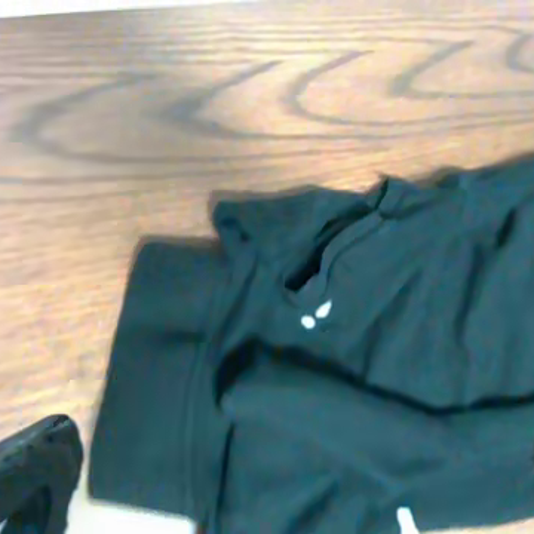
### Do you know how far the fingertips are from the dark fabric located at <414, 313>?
Approx. 29.8 cm

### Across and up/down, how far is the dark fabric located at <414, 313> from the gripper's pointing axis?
8.3 cm to the right, 12.9 cm down

